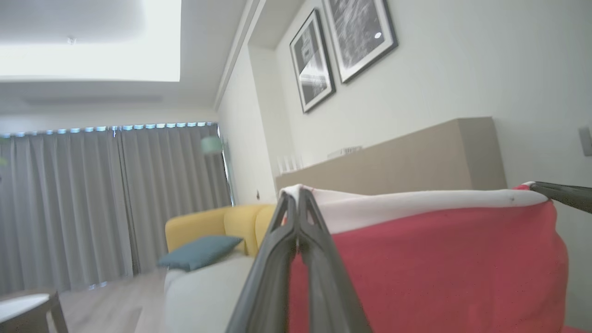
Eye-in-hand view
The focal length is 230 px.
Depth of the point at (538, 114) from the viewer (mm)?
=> About 676 millimetres.
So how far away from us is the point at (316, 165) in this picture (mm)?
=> About 1415 millimetres.
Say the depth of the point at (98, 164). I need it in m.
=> About 3.03 metres.
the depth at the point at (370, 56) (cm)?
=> About 121 centimetres.
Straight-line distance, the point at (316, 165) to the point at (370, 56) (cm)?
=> About 68 centimetres.
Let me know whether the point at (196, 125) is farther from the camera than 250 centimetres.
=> Yes.
